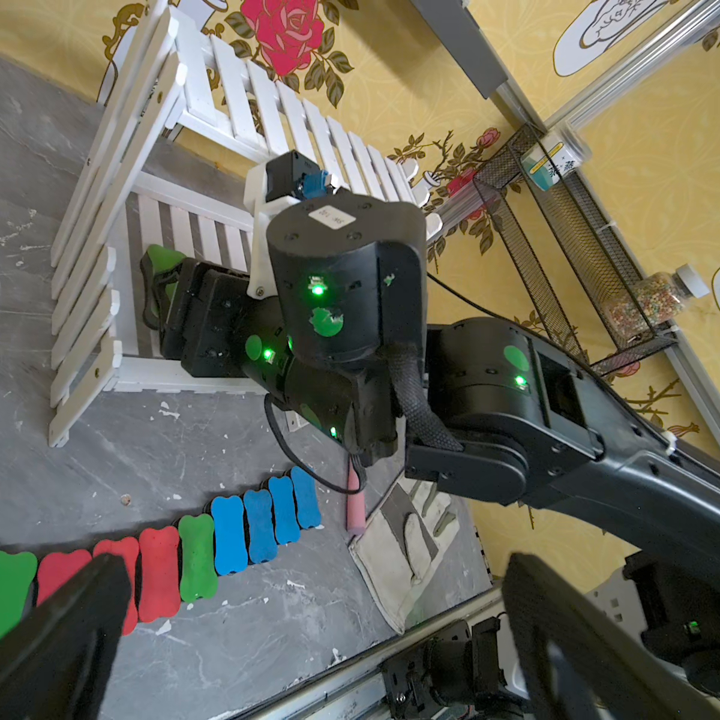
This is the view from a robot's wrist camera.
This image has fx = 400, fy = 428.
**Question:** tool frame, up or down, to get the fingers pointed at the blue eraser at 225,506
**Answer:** down

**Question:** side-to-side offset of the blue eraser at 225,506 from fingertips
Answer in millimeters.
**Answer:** 91 millimeters left

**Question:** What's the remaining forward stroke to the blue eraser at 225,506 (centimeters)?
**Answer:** 25.3 centimeters

